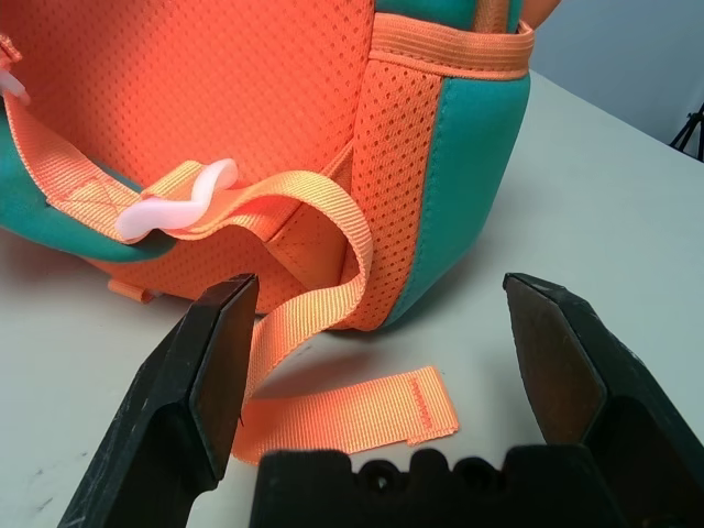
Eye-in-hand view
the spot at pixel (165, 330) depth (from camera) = 18.1 cm
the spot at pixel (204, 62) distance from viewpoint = 13.4 cm
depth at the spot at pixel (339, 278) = 15.9 cm
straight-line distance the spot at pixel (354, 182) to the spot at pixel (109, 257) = 8.7 cm
